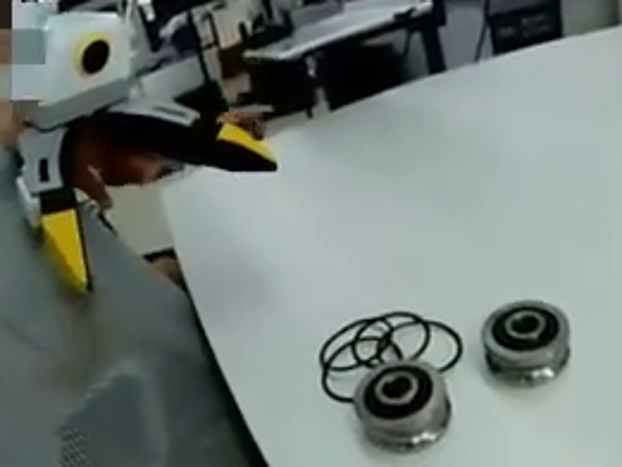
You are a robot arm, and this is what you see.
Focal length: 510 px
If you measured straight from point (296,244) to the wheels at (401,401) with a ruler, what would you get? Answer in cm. approx 20.9 centimetres
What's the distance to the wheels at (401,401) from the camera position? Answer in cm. About 20.0 centimetres.
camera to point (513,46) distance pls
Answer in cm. Looks like 206.1 centimetres.
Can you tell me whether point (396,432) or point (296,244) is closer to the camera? Point (396,432) is in front.
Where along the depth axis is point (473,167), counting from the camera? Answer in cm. Roughly 42.0 centimetres from the viewpoint.
